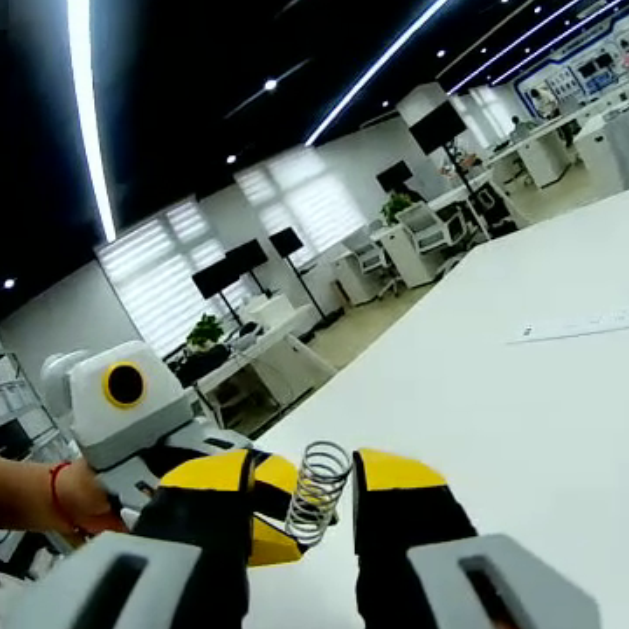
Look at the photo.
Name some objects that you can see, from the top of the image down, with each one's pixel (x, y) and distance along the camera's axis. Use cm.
- black monitor: [444, 124], 321.3 cm
- black monitor: [392, 179], 550.1 cm
- white window blind: [297, 189], 555.8 cm
- green potted plant: [399, 201], 415.6 cm
- white office chair: [423, 224], 368.5 cm
- black monitor: [285, 241], 513.5 cm
- black monitor: [245, 257], 485.7 cm
- white office chair: [373, 261], 460.8 cm
- white window blind: [151, 268], 459.4 cm
- black monitor: [214, 278], 461.8 cm
- green potted plant: [203, 336], 316.1 cm
- white desk: [287, 367], 311.7 cm

